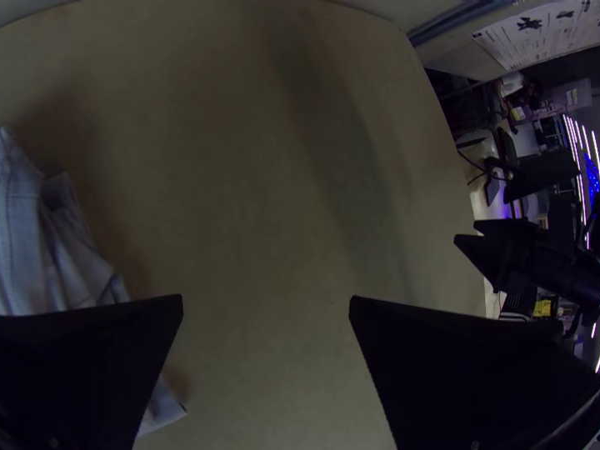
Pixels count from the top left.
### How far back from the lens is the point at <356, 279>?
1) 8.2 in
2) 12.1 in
2)

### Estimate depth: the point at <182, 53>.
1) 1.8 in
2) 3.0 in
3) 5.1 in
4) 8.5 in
4)

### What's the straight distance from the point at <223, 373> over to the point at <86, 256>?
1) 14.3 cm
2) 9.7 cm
1)

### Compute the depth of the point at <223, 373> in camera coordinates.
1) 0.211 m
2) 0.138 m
1)

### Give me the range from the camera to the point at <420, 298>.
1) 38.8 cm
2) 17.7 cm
1)

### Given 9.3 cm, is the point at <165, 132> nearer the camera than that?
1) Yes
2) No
2)

